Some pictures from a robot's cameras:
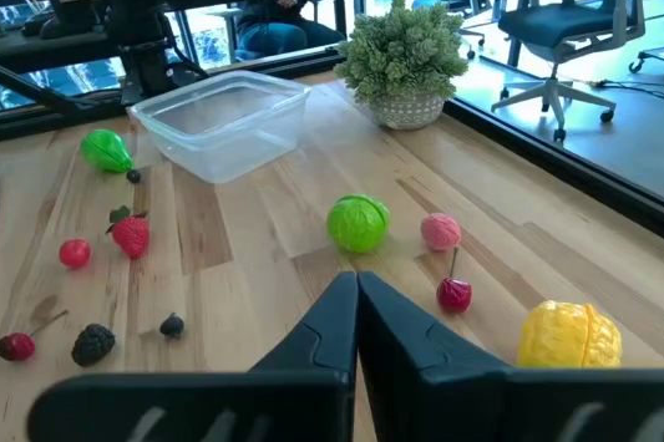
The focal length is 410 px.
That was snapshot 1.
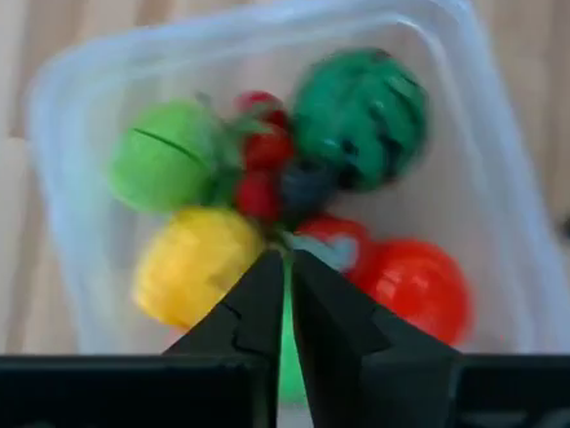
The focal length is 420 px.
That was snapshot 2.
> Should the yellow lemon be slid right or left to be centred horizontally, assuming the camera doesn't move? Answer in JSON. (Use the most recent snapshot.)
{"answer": "right"}
